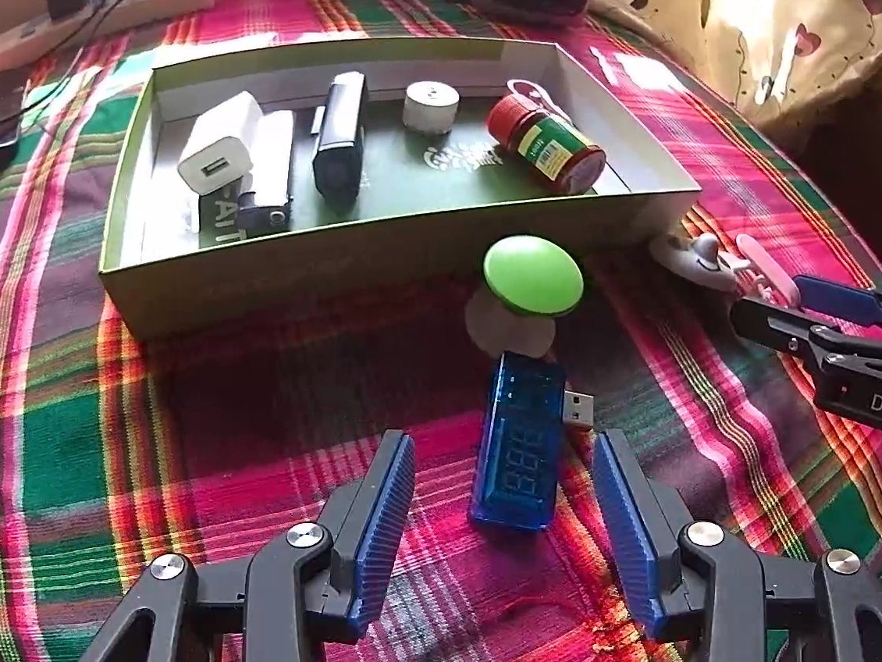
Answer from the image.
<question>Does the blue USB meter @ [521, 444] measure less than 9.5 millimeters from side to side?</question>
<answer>No</answer>
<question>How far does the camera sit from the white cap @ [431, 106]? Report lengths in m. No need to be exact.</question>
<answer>Roughly 0.22 meters from the viewpoint.</answer>
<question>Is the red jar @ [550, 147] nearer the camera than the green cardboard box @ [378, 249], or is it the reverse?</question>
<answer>It looks like the green cardboard box is nearer.</answer>
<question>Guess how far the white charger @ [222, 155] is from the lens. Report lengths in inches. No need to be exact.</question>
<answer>The depth is 6 inches.</answer>
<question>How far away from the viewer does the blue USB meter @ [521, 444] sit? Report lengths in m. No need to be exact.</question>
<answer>It's roughly 0.13 meters from the lens.</answer>
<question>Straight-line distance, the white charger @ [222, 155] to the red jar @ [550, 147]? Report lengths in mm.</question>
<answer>About 142 millimeters, straight-line.</answer>
